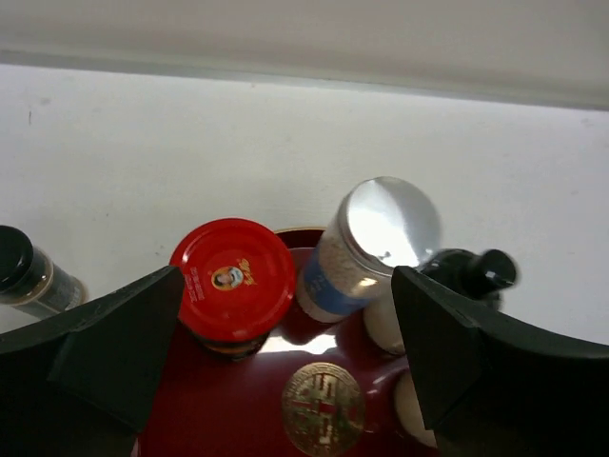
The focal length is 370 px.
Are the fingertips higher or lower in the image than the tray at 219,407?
Higher.
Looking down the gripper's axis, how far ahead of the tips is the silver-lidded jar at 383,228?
4.8 centimetres.
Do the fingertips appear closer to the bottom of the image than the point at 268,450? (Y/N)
N.
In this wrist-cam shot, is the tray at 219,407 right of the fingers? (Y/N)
N.
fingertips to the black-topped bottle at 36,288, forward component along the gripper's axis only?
3.7 centimetres.
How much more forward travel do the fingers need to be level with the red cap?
2.7 centimetres.
